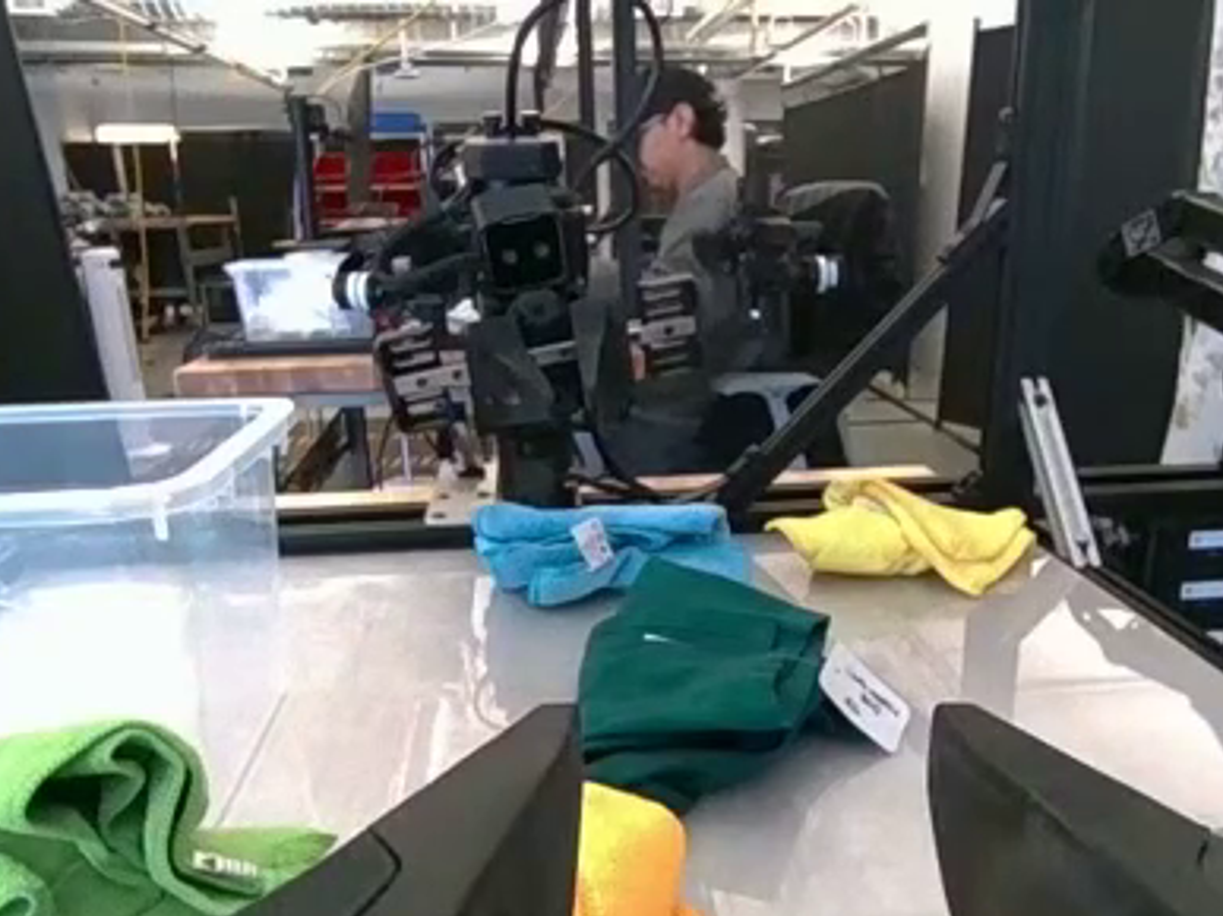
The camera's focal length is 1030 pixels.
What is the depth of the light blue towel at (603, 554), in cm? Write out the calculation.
Real span ≈ 17.1 cm
Endpoints: (478, 553), (746, 557)
Span in the image = √((746 - 478)² + (557 - 553)²) = 268 px
Depth = focal length · real span / span in the image = 1030 · 17.1 / 268 = 65.7 cm
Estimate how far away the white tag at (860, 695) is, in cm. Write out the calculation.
Real span ≈ 5.0 cm
Endpoints: (824, 661), (903, 735)
Span in the image = √((903 - 824)² + (735 - 661)²) = 108 px
Depth = focal length · real span / span in the image = 1030 · 5.0 / 108 = 47.7 cm
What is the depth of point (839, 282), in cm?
184.6
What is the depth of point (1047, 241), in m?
0.75
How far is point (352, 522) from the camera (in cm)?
80.3
